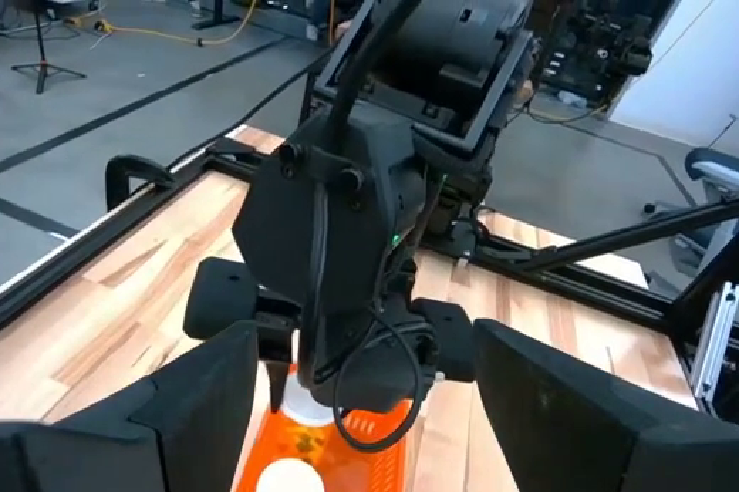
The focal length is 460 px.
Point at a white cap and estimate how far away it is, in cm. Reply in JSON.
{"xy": [290, 484], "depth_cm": 30.4}
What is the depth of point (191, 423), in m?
0.068
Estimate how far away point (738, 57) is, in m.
3.467
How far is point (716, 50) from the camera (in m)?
3.506
